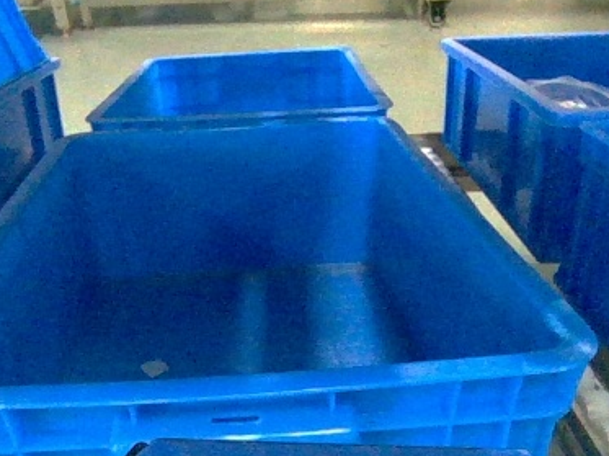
far object the spot at x=123, y=241 vs the spot at x=542, y=309: the spot at x=123, y=241
distance camera to the spot at x=260, y=355: 577mm
the spot at x=53, y=102 or the spot at x=500, y=373 in front: the spot at x=500, y=373
the spot at x=291, y=95 camera range: 1085mm
3D distance between the spot at x=500, y=373 and the spot at x=542, y=309: 63mm
estimated depth of the spot at x=164, y=355: 579mm
